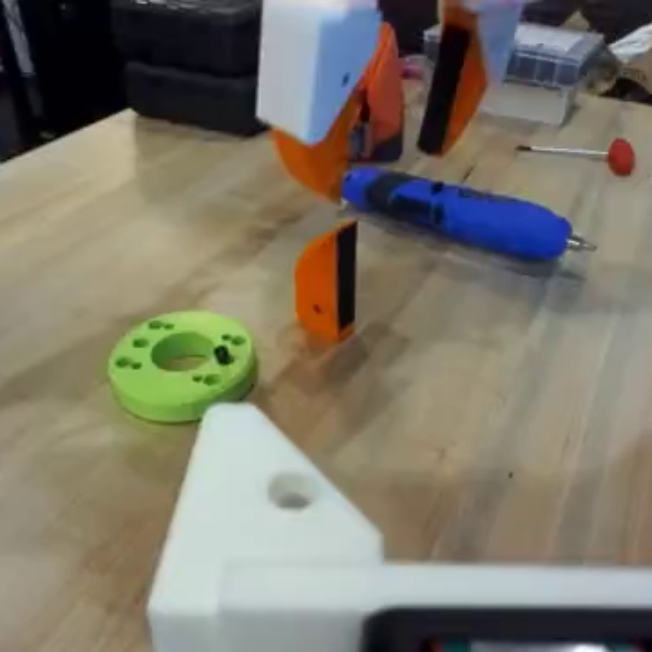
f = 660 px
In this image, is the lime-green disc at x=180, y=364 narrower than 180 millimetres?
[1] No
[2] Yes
2
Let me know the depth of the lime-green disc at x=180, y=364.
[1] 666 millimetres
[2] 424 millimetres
2
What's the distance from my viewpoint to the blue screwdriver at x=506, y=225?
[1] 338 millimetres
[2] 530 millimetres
2
